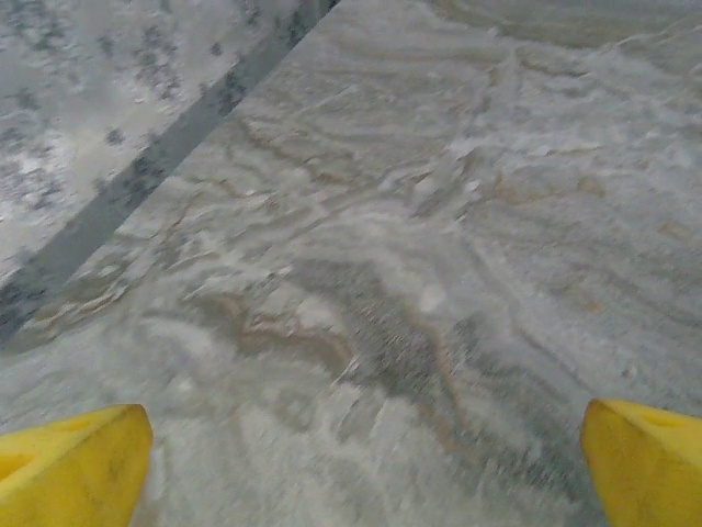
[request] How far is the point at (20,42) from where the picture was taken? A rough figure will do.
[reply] 0.22 m.
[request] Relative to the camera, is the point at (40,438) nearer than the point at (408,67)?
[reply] Yes.
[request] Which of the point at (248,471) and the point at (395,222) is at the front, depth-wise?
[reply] The point at (248,471).
